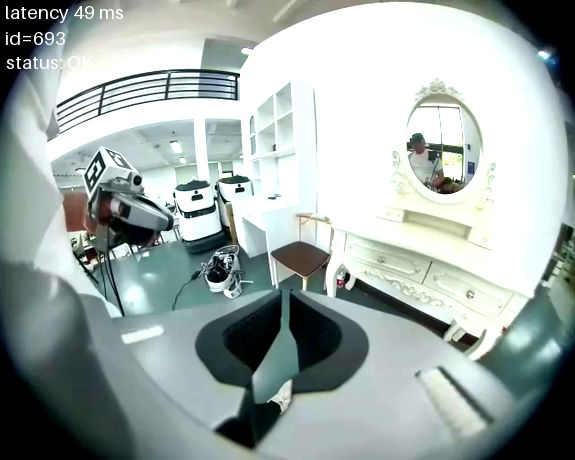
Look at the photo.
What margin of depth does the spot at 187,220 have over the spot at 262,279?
1.5ft
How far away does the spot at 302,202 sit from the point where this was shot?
4.3ft
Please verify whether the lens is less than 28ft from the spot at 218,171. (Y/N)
Y
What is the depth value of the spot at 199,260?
6.2ft
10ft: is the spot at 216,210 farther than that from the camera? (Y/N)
N
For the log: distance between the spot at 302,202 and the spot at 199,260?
5.9ft
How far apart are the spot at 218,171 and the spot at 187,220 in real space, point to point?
7.8ft
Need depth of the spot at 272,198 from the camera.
5.4ft
